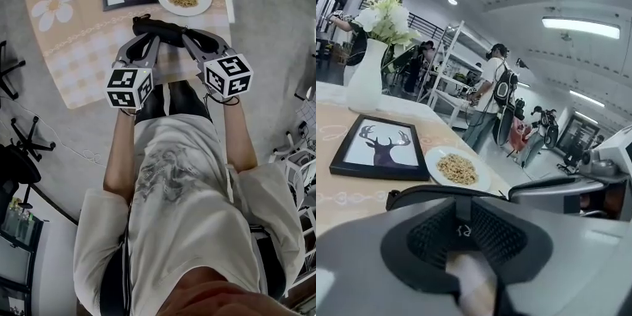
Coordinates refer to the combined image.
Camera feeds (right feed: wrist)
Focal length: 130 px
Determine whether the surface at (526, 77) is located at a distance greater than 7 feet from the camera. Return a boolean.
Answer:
true
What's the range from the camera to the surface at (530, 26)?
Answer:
~5.9 feet
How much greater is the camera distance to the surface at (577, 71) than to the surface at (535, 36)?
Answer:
~1.3 feet
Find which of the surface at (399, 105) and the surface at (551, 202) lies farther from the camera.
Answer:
the surface at (399, 105)
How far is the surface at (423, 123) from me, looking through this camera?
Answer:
~1.4 feet
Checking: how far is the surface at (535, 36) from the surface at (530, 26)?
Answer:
~1.2 feet
